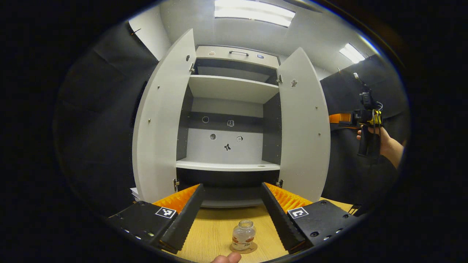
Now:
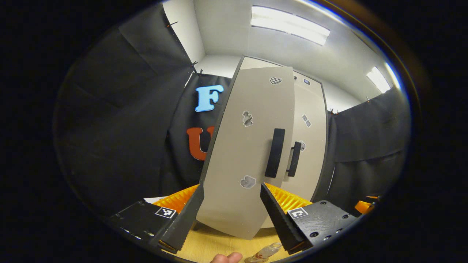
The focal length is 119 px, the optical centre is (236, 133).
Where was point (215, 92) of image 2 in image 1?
hidden
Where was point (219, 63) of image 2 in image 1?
hidden
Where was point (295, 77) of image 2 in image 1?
[247, 54]
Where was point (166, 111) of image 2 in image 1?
hidden
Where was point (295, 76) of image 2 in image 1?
[247, 53]
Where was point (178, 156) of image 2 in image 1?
hidden
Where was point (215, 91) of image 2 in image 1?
hidden
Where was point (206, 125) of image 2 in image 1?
hidden
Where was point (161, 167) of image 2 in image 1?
hidden
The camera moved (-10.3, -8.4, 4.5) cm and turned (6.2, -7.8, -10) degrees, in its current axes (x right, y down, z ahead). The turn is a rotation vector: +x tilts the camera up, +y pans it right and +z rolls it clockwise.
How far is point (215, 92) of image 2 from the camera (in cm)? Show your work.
In image 1: hidden, so can't triangulate
Depth ≈ 112.6 cm
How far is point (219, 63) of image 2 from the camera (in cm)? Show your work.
In image 1: hidden, so can't triangulate
Depth ≈ 209.5 cm
